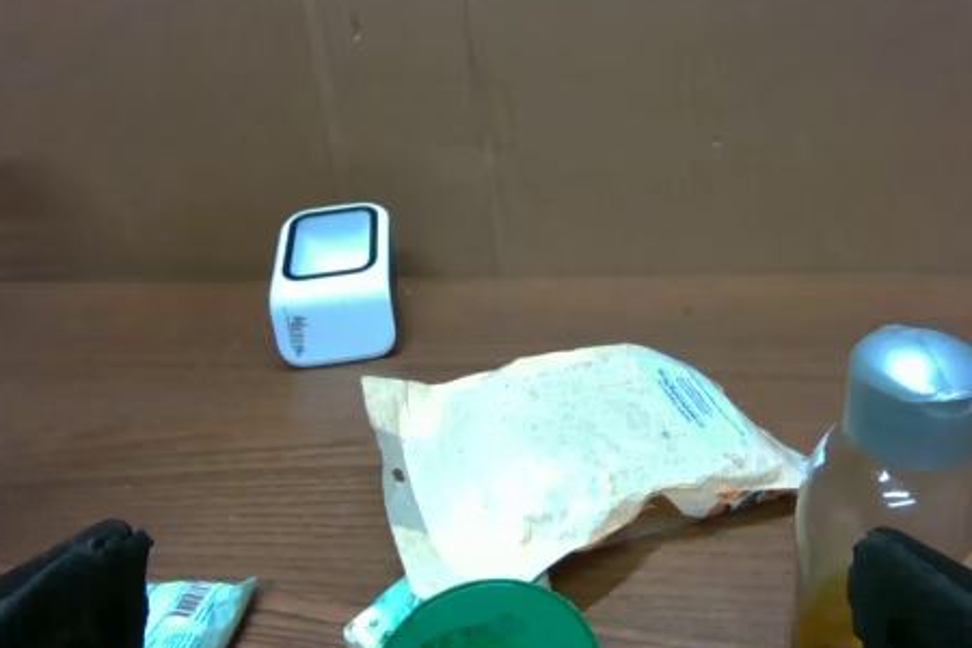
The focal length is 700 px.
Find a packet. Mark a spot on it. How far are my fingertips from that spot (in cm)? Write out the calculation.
Where the fingertips would meet: pixel (514, 561), depth ≈ 9.5 cm
Packet: pixel (538, 448), depth ≈ 34.0 cm
Forward = object depth - fingertip depth = 34.0 - 9.5 = 24.5 cm
Right of the fingertips ≈ 1.1 cm
Down from the fingertips ≈ 3.5 cm
Total distance = sqrt(forward^2 + right^2 + down^2) = sqrt(24.5^2 + 1.1^2 + 3.5^2) = 24.8 cm
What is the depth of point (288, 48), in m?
0.606
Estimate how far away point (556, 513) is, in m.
0.308
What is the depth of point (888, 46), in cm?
50.6
